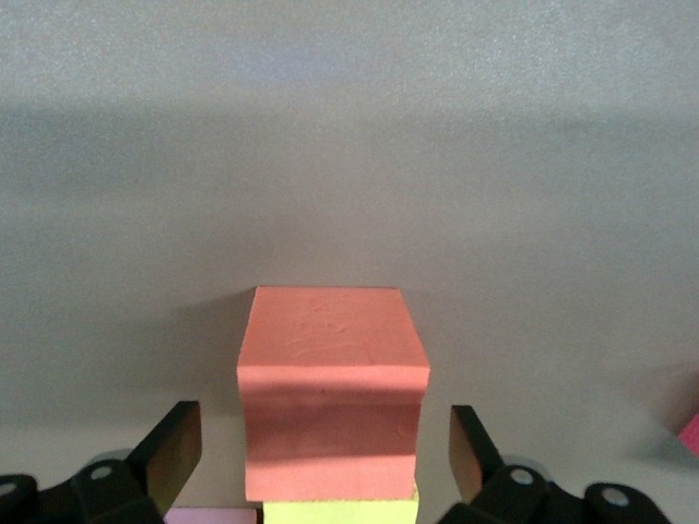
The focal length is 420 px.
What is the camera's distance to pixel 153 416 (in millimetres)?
205

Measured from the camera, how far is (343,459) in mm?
145

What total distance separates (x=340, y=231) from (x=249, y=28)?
0.081 meters

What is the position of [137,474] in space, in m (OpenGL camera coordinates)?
(-0.057, -0.055, -0.111)

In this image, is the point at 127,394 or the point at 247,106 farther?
the point at 127,394

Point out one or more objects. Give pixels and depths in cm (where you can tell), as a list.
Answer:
- orange block (331,383): 13.4 cm
- yellow block (342,510)

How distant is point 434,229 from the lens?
17.9 centimetres

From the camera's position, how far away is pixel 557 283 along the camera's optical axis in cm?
19.3

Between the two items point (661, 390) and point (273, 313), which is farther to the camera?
point (661, 390)

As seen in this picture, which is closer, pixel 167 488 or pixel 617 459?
pixel 167 488

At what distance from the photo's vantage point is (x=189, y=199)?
16.7 cm

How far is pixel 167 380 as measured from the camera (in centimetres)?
19.8

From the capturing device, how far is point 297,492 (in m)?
0.149

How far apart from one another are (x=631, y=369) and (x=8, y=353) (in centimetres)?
29.8

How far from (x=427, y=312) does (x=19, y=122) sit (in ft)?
0.579

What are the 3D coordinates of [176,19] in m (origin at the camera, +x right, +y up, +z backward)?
(-0.060, 0.085, -0.143)

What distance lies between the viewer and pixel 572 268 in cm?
19.1

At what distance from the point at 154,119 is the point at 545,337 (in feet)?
0.639
